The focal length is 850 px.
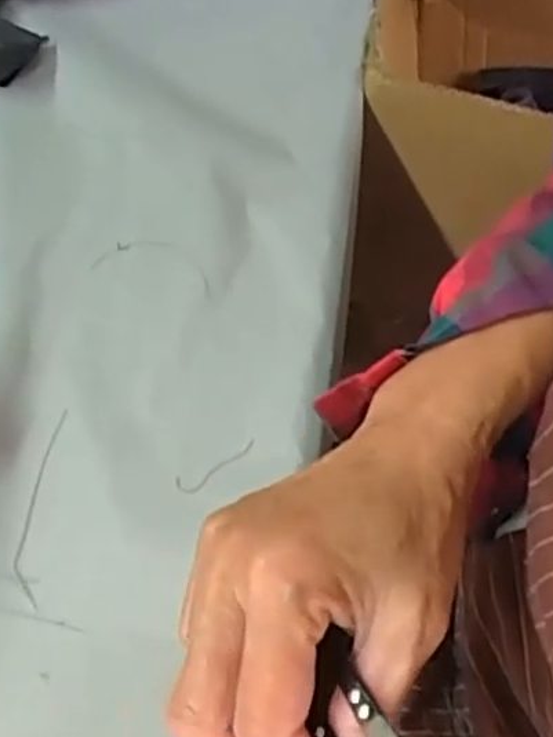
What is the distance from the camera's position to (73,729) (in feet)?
1.214

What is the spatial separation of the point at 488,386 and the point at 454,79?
88.7cm

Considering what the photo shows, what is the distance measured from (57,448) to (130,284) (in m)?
0.099

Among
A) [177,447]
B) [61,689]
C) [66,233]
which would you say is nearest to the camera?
[61,689]

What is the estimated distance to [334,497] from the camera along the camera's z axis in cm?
25.4

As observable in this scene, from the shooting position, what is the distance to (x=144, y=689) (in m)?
0.381

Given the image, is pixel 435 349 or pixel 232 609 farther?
pixel 435 349

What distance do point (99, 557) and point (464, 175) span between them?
0.339 metres

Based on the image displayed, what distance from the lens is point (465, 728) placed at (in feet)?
1.428

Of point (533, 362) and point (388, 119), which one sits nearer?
point (533, 362)

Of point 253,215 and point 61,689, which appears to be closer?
point 61,689

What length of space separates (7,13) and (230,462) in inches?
13.59

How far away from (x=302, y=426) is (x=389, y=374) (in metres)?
0.113

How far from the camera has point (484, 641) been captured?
1.166 ft

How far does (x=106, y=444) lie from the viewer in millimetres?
427

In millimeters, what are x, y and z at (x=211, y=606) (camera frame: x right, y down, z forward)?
(-18, 69, 249)

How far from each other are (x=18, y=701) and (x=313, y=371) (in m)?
0.201

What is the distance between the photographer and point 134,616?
39.2cm

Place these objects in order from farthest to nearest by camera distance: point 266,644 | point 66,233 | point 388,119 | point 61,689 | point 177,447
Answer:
point 388,119 > point 66,233 > point 177,447 > point 61,689 > point 266,644

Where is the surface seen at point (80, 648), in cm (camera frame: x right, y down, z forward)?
(-8.5, 12.3, 38.4)

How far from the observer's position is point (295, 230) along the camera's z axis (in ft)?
1.595

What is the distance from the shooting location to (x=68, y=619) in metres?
0.389

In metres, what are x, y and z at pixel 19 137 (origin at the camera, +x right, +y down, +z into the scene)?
(-0.153, -0.139, 0.525)
